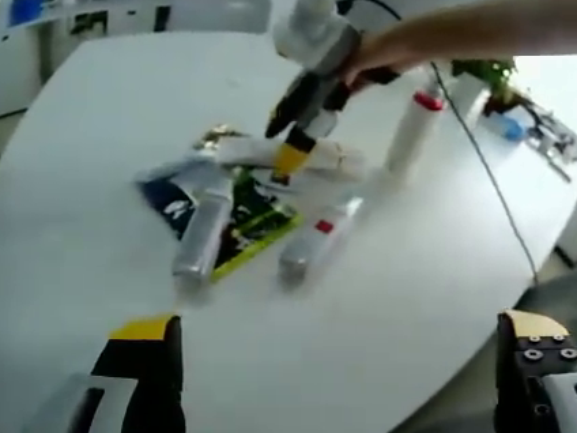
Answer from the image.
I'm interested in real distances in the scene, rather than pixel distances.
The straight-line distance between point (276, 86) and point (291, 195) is 34.4 cm.
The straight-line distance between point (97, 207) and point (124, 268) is 8.5 cm.
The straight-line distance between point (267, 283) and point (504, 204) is 44.2 cm.
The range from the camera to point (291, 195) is 32.2 cm.
